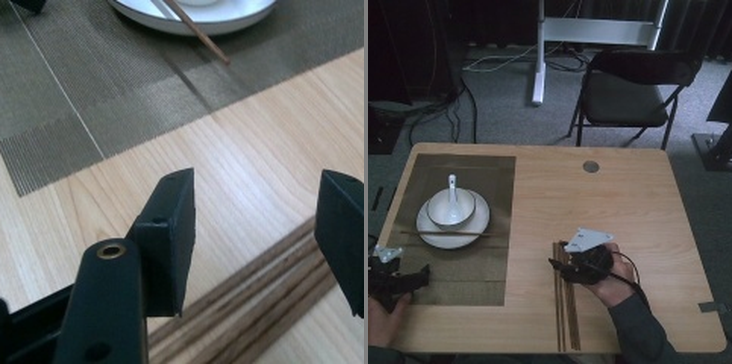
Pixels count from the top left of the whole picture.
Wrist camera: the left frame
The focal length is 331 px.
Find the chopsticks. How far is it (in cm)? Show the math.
Location: (260, 296)
Endpoints: (225, 281), (271, 345)
Apparent size = √((271 - 225)² + (345 - 281)²) = 79 px
True size ≈ 4.0 cm
Distance from the camera = focal length × true size / apparent size = 331 × 4.0 / 79 = 16.8 cm
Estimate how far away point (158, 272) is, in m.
0.08
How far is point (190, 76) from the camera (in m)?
0.27
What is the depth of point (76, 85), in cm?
25.6
